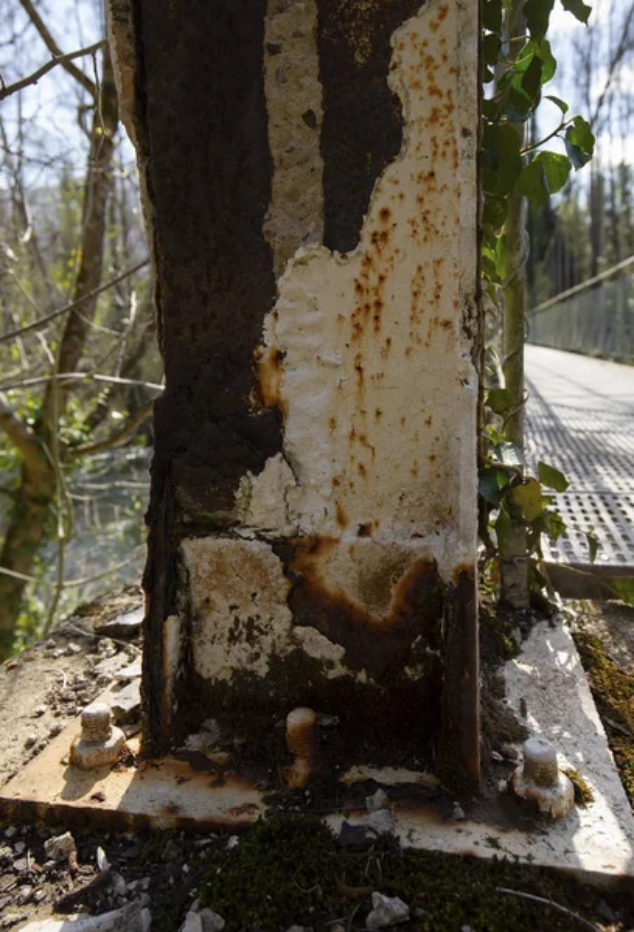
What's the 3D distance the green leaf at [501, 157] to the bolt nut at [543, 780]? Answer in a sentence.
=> I'd say 408 millimeters.
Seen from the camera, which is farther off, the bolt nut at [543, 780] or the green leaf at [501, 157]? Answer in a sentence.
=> My answer is the green leaf.
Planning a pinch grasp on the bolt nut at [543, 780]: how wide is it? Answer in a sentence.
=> It measures about 30 millimeters.
